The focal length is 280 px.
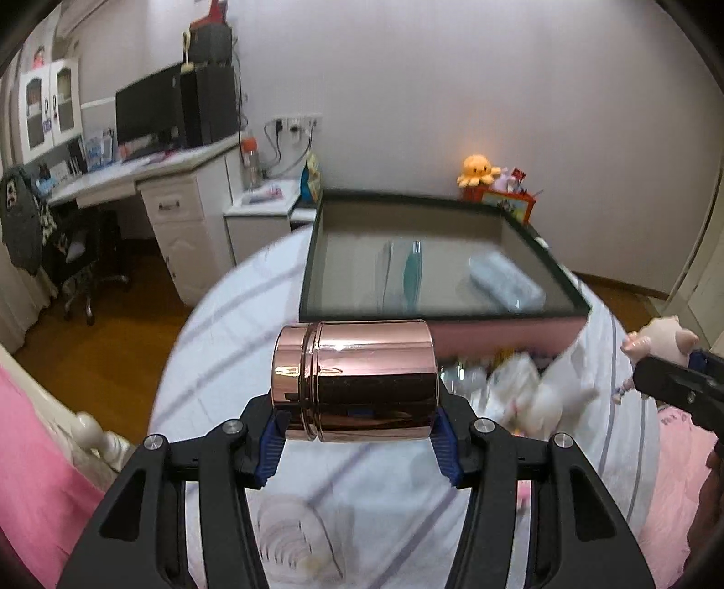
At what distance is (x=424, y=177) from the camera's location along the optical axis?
4.339ft

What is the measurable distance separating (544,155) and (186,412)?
5.658ft

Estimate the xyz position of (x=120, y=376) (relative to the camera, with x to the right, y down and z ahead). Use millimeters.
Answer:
(-1089, 368, 878)

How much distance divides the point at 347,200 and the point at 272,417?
1.117 ft

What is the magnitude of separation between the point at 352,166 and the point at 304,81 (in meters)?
0.509

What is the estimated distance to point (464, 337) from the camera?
0.715ft

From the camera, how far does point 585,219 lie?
1348 mm

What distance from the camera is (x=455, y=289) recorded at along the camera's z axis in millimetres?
310

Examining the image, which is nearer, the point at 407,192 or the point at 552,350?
the point at 552,350

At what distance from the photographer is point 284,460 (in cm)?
16.2

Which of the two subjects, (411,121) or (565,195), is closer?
(411,121)

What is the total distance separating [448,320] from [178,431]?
0.226 m

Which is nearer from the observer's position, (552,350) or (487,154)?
(552,350)

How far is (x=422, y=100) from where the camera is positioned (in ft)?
3.505

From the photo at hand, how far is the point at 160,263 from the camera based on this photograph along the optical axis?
150.2cm

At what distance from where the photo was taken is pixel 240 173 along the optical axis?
117.1cm

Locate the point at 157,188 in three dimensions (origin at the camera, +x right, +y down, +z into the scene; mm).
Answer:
(-793, -419, 823)

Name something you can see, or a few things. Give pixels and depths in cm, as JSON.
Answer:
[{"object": "shiny rose-gold metal canister", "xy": [355, 380], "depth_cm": 8.1}, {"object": "white desk", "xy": [179, 204], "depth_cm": 88.3}, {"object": "pink box", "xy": [499, 332], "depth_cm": 21.8}, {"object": "grey packet", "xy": [506, 282], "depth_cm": 27.7}]
